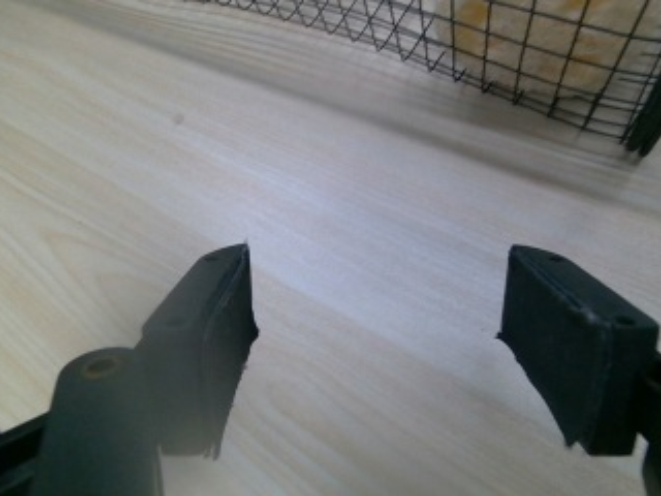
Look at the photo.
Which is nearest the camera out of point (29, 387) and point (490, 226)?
It looks like point (490, 226) is nearer.
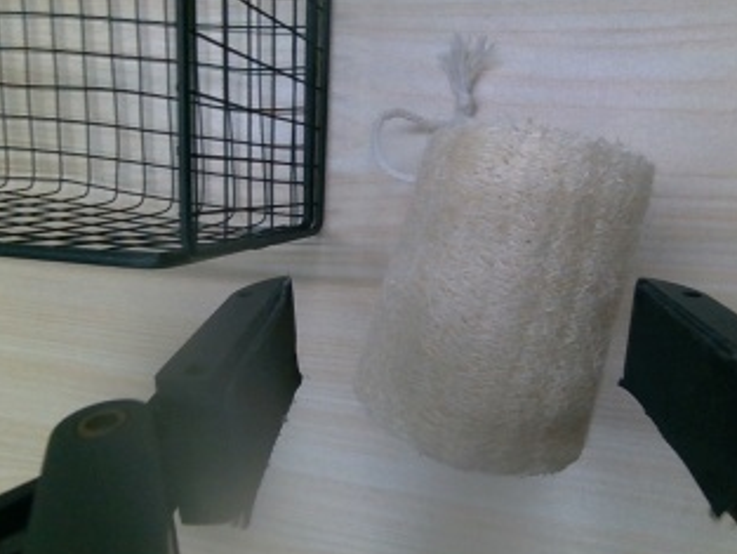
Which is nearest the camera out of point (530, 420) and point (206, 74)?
It looks like point (530, 420) is nearer.
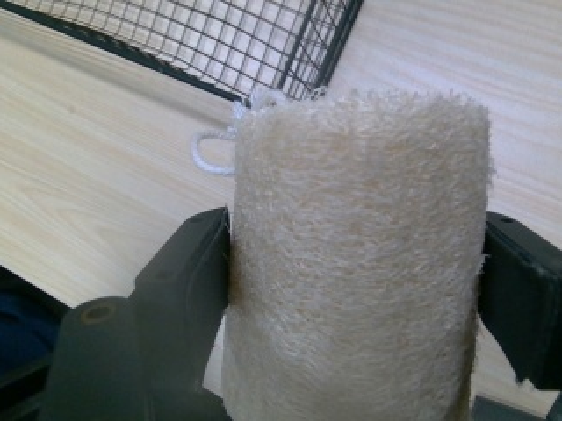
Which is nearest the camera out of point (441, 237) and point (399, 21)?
It looks like point (441, 237) is nearer.
